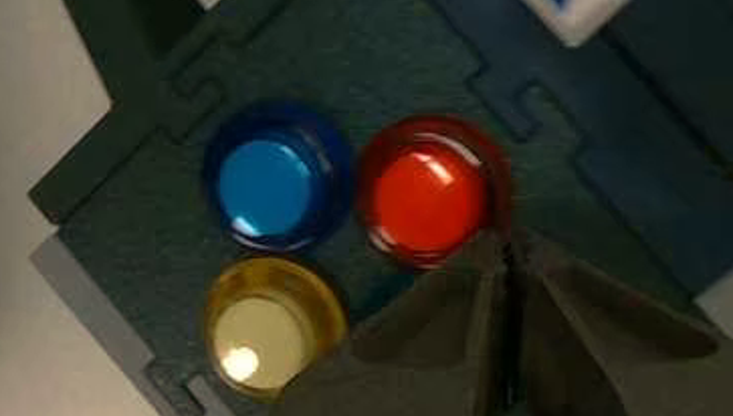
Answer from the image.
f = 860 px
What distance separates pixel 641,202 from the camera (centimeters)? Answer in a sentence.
In camera coordinates, pixel 641,202 has a depth of 16.6 centimeters.
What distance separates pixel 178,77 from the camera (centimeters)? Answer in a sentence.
In camera coordinates, pixel 178,77 has a depth of 18.6 centimeters.
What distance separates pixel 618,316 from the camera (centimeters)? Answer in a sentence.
In camera coordinates, pixel 618,316 has a depth of 10.0 centimeters.
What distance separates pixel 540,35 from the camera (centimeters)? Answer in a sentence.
In camera coordinates, pixel 540,35 has a depth of 16.4 centimeters.
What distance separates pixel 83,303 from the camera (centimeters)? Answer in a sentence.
In camera coordinates, pixel 83,303 has a depth of 20.6 centimeters.
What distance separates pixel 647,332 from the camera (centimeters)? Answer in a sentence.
In camera coordinates, pixel 647,332 has a depth of 9.5 centimeters.
